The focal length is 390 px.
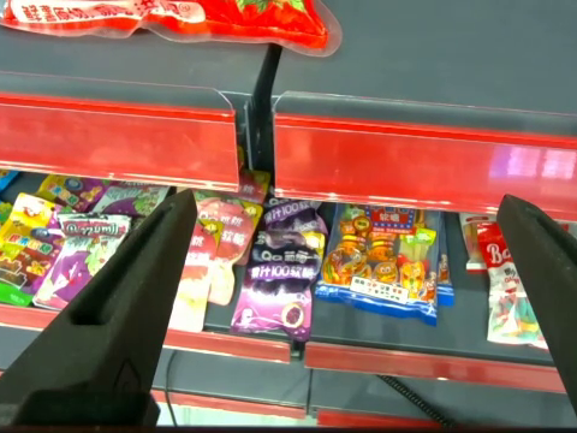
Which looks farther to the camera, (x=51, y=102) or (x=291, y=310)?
(x=291, y=310)

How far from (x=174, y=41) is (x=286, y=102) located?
0.077m

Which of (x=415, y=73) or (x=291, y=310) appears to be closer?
(x=415, y=73)

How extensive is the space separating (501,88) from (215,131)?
13.9cm

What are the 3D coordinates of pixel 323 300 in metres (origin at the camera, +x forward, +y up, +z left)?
(0.536, -0.115, -0.049)

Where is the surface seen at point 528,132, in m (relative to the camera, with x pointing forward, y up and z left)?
(0.176, 0.039, -0.113)

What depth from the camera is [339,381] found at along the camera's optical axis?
716 mm

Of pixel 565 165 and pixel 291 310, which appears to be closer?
pixel 565 165

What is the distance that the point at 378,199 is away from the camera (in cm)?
20.2

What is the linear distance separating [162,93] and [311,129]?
0.246 ft

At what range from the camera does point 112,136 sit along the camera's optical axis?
0.204m

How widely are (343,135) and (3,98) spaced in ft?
0.538

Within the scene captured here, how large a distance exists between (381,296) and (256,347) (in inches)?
7.03

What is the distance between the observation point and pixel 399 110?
18.1 cm

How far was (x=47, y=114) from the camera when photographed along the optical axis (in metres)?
0.201

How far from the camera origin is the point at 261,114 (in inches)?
7.70

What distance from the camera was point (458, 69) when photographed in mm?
191

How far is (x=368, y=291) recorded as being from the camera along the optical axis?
519mm

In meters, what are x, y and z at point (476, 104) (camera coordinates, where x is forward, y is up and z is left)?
(0.177, 0.053, -0.088)

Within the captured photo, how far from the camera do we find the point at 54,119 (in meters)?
0.202

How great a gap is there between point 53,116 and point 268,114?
0.344 ft
